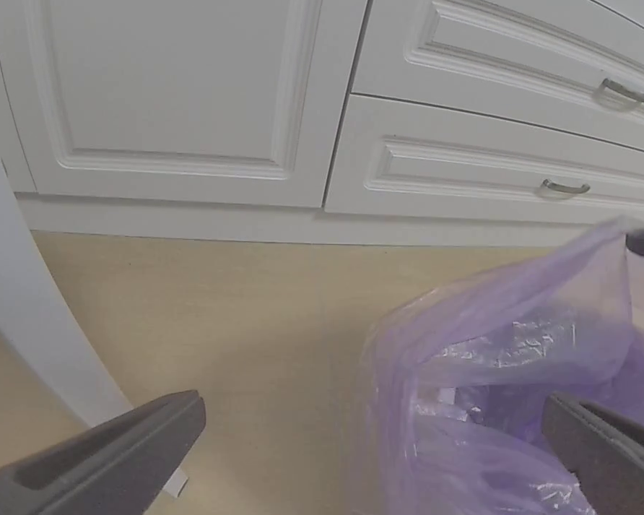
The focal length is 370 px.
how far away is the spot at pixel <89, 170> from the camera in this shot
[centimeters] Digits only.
43.5

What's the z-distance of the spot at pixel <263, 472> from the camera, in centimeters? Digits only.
36.8

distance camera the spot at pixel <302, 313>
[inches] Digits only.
20.1

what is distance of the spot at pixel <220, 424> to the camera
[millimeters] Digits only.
395

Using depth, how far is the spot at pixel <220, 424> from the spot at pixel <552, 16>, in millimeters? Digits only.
597

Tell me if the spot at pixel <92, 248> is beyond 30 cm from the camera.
yes

